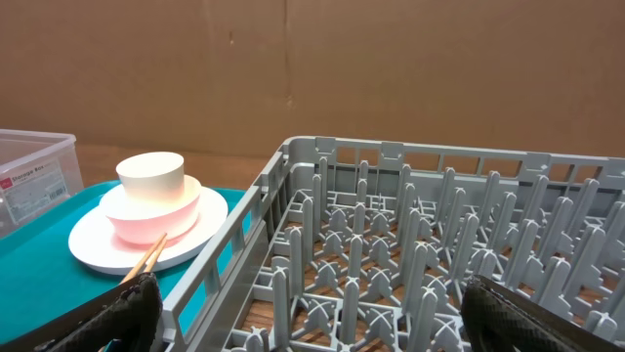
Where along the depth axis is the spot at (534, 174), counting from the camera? 371 millimetres
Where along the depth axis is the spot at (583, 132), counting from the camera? 524 millimetres
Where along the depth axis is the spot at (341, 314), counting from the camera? 291 millimetres
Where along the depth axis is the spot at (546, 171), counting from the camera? 368 millimetres
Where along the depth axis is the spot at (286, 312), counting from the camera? 244 millimetres
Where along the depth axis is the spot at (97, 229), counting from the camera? 389 millimetres
